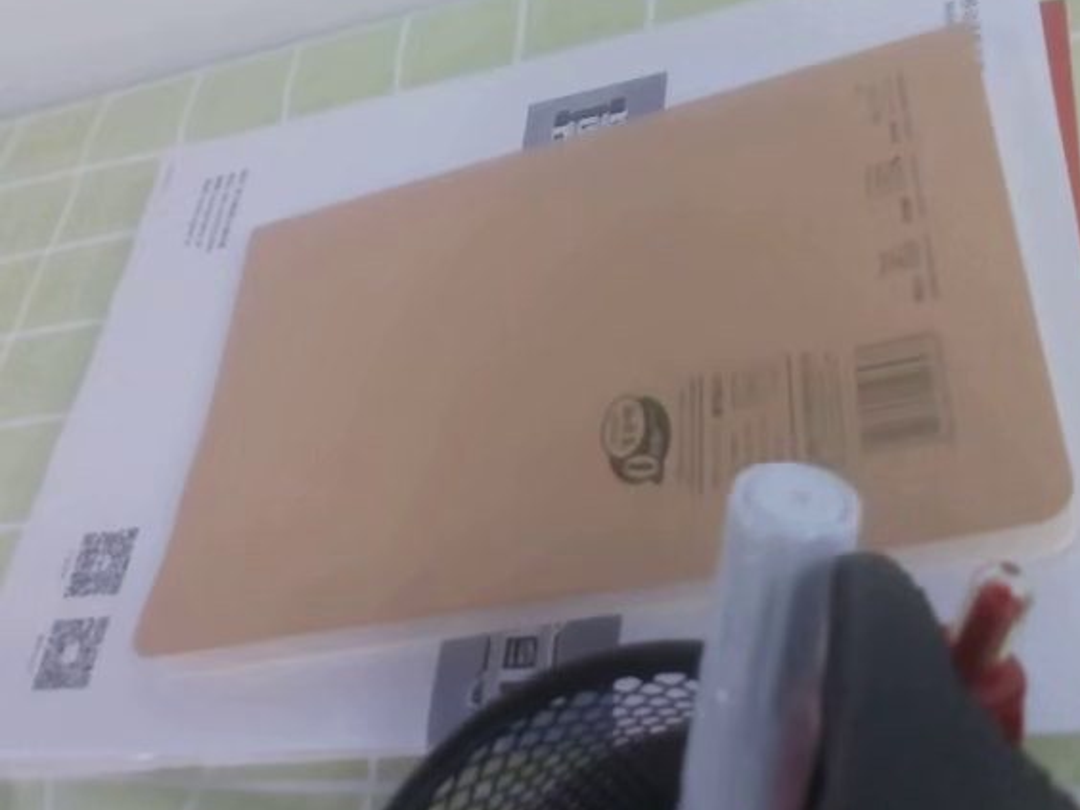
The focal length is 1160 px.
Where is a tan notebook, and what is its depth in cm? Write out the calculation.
Position in the image: (573, 362)
Opposite edges: (200, 451), (1024, 268)
Span in the image = √((1024 − 200)² + (451 − 268)²) = 844 px
Actual span ≈ 21.3 cm
Distance = focal length × actual span ÷ span in the image = 1160 × 21.3 ÷ 844 = 29.3 cm
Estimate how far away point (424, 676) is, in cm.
26.1
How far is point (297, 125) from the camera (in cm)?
39.7
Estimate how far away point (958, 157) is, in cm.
28.1
